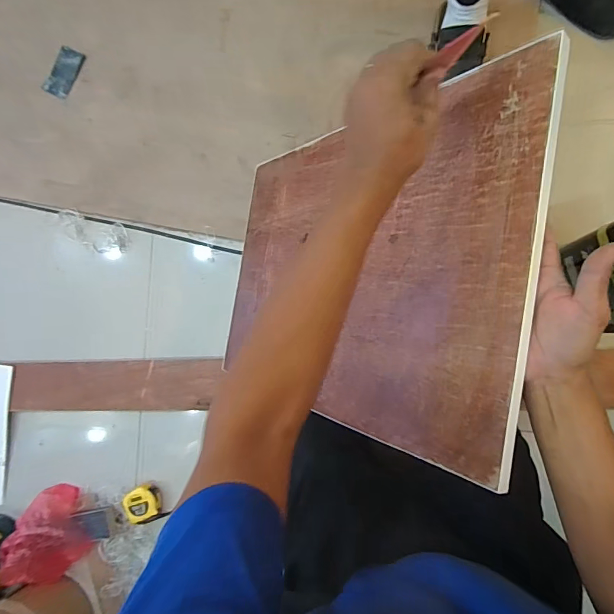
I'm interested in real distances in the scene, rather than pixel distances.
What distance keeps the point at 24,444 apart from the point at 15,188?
0.585 m

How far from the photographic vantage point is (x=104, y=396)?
0.937 metres

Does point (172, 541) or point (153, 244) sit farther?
point (153, 244)

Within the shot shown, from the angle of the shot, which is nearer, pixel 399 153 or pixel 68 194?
pixel 399 153

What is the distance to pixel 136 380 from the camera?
0.925 m

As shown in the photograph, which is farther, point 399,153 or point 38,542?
point 38,542

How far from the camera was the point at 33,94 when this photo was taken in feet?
3.334

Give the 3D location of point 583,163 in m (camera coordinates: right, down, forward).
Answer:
(0.577, -0.297, 0.806)

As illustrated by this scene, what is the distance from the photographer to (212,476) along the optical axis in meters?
0.315

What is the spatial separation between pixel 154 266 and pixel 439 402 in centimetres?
72.0

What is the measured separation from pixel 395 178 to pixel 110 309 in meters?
1.457

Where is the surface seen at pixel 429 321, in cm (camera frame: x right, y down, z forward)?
(13.8, 1.7, 44.3)

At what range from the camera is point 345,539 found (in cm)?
53.5

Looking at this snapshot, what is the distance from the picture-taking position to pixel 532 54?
1.279 ft

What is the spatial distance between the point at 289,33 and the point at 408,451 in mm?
875

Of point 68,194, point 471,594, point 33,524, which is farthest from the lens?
point 68,194

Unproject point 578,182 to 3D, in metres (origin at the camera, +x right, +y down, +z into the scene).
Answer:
(0.566, -0.259, 0.808)

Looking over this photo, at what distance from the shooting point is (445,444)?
1.324 feet

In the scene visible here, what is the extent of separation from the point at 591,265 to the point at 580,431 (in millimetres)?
146

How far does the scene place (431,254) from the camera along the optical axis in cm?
45.7

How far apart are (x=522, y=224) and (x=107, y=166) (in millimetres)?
895

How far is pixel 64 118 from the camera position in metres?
0.981

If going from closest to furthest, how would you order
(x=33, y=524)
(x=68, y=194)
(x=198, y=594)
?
1. (x=198, y=594)
2. (x=33, y=524)
3. (x=68, y=194)
